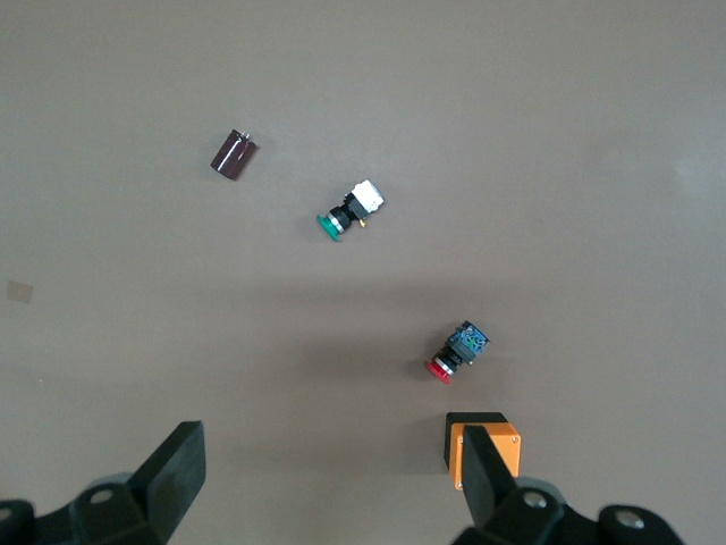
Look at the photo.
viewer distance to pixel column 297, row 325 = 55.8 centimeters.
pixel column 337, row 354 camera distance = 56.5 centimeters.
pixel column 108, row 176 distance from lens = 52.4 centimeters.
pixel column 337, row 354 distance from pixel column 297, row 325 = 6.4 centimeters.
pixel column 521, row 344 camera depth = 57.2 centimeters.
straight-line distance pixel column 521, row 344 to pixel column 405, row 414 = 17.8 centimeters.
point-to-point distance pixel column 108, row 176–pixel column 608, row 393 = 69.7 centimeters.
